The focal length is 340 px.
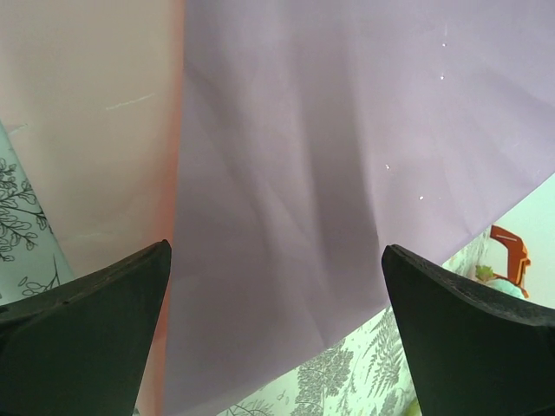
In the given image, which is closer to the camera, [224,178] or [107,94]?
[107,94]

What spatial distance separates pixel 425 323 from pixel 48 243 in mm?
138

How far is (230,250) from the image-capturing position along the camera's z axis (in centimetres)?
19.0

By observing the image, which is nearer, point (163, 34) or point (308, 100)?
point (163, 34)

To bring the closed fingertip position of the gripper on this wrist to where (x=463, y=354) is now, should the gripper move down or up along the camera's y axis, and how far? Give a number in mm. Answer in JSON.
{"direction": "down", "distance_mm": 18}

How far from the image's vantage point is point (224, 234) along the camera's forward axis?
0.608ft

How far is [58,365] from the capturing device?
0.075m

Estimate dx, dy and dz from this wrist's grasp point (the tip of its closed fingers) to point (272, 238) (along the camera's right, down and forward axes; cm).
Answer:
(-0.2, 0.0, 5.6)

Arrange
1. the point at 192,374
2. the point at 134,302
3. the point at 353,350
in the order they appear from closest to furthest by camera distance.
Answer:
the point at 134,302 < the point at 192,374 < the point at 353,350

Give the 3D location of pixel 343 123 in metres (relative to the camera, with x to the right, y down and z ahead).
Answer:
(0.043, -0.055, 0.226)

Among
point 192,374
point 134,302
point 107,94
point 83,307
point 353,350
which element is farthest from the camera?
point 353,350

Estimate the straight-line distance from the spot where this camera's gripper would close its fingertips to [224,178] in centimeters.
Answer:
5.2

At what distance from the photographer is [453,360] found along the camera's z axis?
89 millimetres

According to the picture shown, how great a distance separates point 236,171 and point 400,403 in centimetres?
47.3

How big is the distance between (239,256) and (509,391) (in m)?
0.144

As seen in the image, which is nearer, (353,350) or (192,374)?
(192,374)

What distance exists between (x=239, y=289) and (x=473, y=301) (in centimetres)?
13.8

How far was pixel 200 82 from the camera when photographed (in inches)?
6.30

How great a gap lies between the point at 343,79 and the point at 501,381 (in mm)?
191

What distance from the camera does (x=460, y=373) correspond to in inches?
3.38

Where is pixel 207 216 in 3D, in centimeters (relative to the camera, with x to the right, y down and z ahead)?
(-3.7, 0.5, 17.7)

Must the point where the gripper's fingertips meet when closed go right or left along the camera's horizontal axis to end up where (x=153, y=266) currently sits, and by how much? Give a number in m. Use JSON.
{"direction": "left", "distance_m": 0.046}

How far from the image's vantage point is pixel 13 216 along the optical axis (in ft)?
0.395

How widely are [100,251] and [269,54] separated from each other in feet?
0.423

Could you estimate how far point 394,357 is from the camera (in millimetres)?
426

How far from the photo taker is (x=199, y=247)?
0.178 m

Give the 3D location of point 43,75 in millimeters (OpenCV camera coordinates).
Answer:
(-82, -46, 118)
